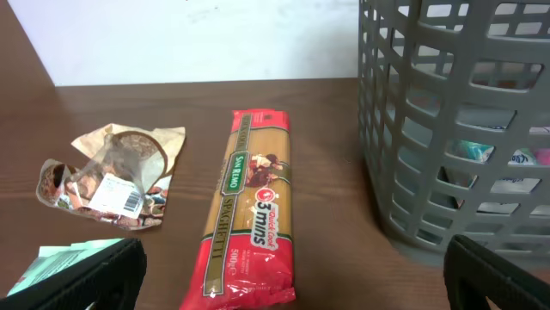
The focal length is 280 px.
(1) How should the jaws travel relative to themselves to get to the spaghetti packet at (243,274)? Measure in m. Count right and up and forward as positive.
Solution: (-0.027, -0.112, 0.089)
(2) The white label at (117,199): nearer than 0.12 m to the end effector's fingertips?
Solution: nope
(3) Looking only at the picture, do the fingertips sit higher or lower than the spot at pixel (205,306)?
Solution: higher
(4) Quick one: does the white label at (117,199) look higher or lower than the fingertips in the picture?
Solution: higher
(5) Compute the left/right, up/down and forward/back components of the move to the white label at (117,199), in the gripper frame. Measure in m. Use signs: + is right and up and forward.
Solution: (-0.176, -0.106, 0.182)
